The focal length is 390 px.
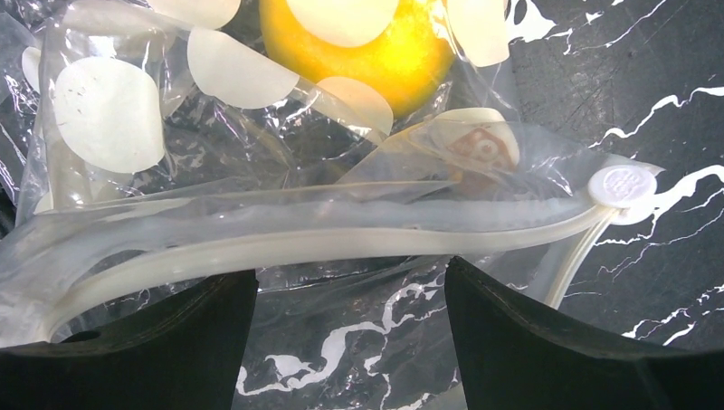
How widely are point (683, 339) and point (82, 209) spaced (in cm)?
25.8

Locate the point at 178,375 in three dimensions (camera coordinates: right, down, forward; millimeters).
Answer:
(-39, 37, 82)

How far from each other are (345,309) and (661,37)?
18.0cm

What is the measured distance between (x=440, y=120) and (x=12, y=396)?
134 mm

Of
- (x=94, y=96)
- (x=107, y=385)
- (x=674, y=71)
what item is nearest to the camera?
(x=107, y=385)

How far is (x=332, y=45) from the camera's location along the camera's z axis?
0.133 m

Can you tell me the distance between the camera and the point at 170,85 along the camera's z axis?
11.1cm

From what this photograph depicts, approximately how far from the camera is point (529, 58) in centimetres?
16.6

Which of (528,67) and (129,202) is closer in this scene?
(129,202)

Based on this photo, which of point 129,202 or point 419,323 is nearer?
point 129,202

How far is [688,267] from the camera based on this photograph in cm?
17.9

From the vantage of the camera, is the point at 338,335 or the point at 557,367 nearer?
the point at 557,367

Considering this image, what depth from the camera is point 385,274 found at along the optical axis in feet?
0.622

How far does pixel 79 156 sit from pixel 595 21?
0.195 metres

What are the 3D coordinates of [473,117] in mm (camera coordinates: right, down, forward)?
(42, -33, 148)

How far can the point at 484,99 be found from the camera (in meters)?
0.160

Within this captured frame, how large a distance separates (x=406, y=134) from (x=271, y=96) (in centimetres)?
5.1

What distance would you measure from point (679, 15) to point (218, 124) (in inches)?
7.20

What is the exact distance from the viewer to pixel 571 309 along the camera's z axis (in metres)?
0.187

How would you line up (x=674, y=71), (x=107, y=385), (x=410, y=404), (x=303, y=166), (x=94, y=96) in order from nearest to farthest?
(x=107, y=385), (x=94, y=96), (x=303, y=166), (x=674, y=71), (x=410, y=404)

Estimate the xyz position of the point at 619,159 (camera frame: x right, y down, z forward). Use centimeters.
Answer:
(11.1, -1.9, 17.0)

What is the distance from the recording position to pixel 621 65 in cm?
16.4

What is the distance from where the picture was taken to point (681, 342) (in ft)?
0.612
